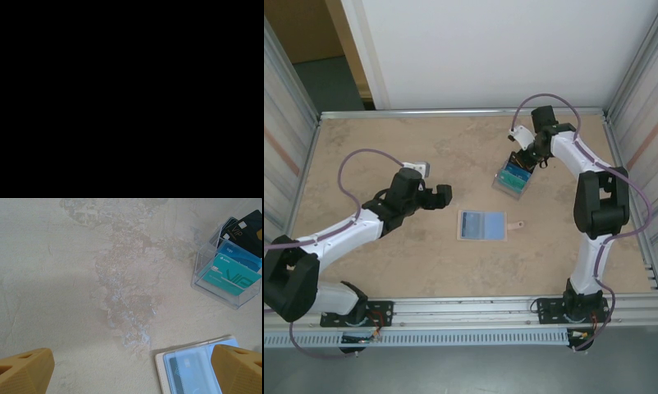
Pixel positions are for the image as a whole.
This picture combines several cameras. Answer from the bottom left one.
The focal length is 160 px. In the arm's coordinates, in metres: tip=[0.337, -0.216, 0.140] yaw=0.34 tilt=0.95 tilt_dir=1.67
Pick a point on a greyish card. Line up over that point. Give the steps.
Greyish card: pixel (180, 374)
Where the gripper would land: (99, 362)
Gap right in the image ≈ 0.107 m
Gap up in the image ≈ -0.012 m
Image right, in the arm's axes = (cos(yaw), sin(yaw)) = (cos(0.34), sin(0.34)) = (0.943, 0.333)
Image up, in the arm's axes = (-sin(yaw), cos(yaw)) = (-0.333, 0.943)
Move = gap right × image right + gap up × image up = 0.107 × (0.943, 0.333) + (-0.012) × (-0.333, 0.943) = (0.105, 0.024) m
New position = tip + move = (0.337, -0.216) + (0.105, 0.024) = (0.442, -0.192) m
Distance to move = √(0.105² + 0.024²) = 0.108 m
Lined up to begin with (within 0.02 m)? 0.108 ≥ 0.02, so no
